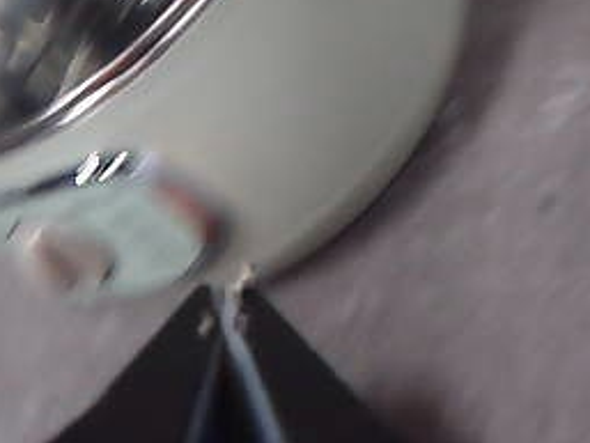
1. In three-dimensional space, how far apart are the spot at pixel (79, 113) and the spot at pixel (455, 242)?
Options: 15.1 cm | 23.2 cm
15.1 cm
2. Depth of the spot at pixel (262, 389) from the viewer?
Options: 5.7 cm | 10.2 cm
10.2 cm
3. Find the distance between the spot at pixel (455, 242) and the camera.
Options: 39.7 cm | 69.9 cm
39.7 cm
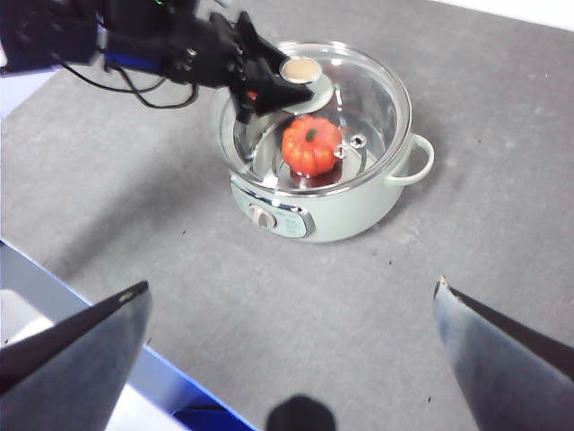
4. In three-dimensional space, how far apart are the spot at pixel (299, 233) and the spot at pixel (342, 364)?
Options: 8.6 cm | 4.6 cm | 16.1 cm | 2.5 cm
16.1 cm
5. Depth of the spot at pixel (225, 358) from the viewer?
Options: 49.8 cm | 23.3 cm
49.8 cm
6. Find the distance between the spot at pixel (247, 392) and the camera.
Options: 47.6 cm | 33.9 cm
47.6 cm
